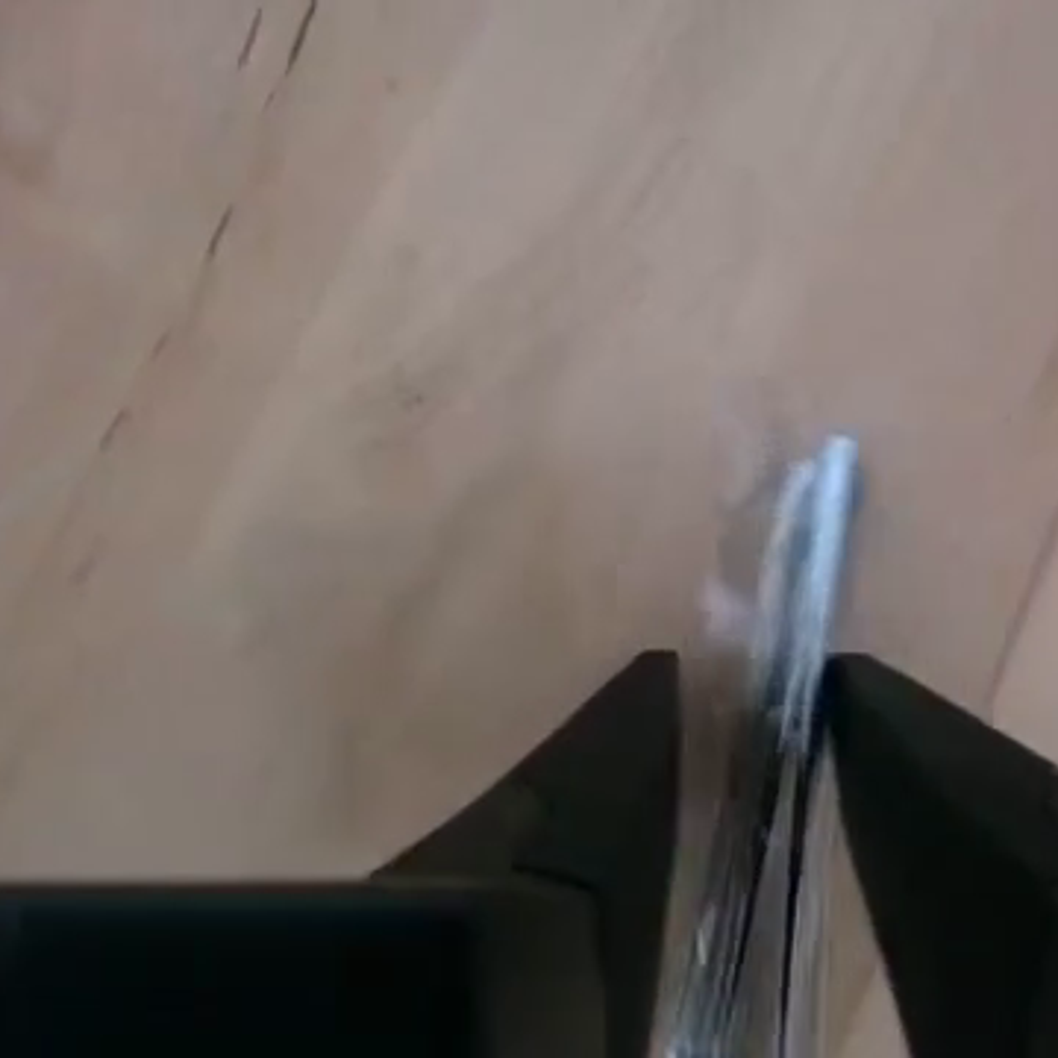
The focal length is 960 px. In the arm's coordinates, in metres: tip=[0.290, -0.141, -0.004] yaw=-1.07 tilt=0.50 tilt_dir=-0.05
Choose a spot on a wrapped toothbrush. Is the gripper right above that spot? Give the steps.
Wrapped toothbrush: at (789, 636)
Spot straight below the gripper: (758, 703)
Error right in the picture: about 0.003 m
Error up in the picture: about 0.008 m
Picture right, in the arm's axes = (cos(yaw), sin(yaw)) = (cos(-1.07), sin(-1.07)) = (0.480, -0.877)
Picture up, in the arm's axes = (-sin(yaw), cos(yaw)) = (0.877, 0.480)
Move = error right * picture right + error up * picture up = 0.003 * (0.480, -0.877) + 0.008 * (0.877, 0.480) = (0.008, 0.001) m
Goal = tip + move = (0.290, -0.141) + (0.008, 0.001) = (0.298, -0.140) m
Length of the move = sqrt(0.008^2 + 0.001^2) = 0.008 m
Lined up (within 0.02 m)? 0.008 < 0.02, so yes
